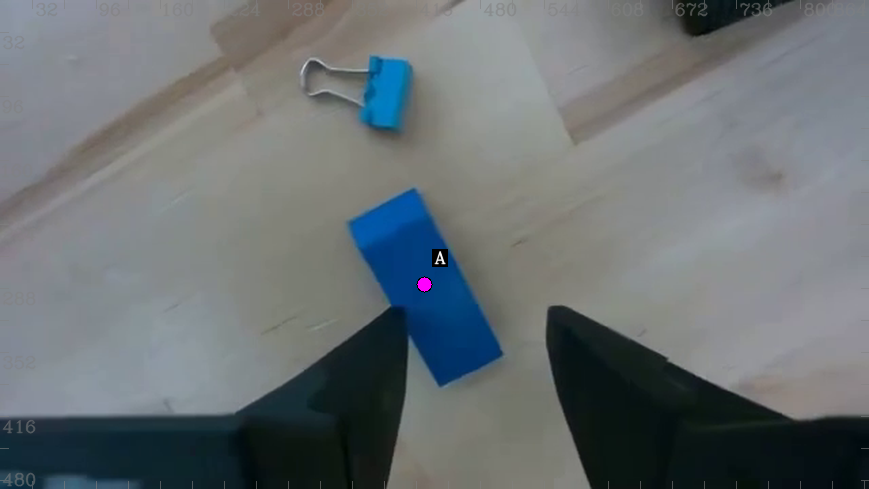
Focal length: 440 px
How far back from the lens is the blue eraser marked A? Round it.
Approximately 4in

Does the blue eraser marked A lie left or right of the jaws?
Left

